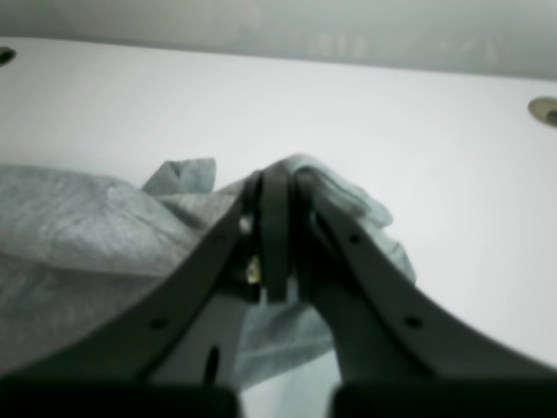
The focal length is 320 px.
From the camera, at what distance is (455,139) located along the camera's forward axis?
0.417 metres

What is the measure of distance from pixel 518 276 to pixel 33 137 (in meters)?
0.629

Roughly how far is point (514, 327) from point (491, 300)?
0.027 meters

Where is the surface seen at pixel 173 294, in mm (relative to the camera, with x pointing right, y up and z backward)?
(-22, -18, -67)

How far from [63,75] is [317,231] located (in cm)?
62.1

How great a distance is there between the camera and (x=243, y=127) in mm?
448

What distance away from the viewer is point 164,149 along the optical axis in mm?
433

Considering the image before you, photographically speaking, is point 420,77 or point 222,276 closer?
point 222,276

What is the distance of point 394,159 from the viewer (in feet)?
1.315

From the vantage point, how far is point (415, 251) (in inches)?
12.89

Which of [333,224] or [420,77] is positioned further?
[420,77]

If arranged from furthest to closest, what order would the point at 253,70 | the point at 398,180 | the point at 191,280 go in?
the point at 253,70, the point at 398,180, the point at 191,280

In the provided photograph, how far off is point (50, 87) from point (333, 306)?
2.032 feet

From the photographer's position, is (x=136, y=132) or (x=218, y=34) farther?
(x=218, y=34)

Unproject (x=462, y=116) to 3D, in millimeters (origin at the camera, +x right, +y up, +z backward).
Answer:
(261, 131, -442)

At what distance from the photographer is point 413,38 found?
0.555 metres

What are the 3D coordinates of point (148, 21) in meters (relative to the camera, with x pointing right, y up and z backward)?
(-0.264, 0.382, -0.655)

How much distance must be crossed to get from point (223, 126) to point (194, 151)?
0.058 metres

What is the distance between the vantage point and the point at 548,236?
1.079ft

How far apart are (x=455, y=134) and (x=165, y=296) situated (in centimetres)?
45.7

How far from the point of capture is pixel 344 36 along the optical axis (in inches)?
22.93

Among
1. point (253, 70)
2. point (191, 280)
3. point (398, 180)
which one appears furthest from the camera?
point (253, 70)

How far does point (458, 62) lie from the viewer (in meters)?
0.565
